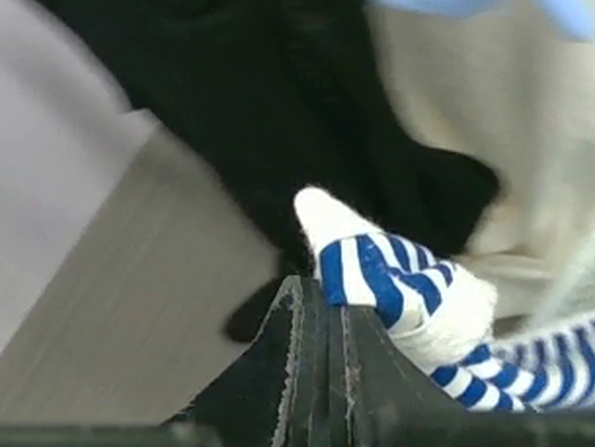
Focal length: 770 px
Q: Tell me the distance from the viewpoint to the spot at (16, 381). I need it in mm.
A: 733 mm.
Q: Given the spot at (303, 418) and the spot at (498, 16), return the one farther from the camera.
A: The spot at (498, 16).
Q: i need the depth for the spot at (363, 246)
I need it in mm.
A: 139 mm.
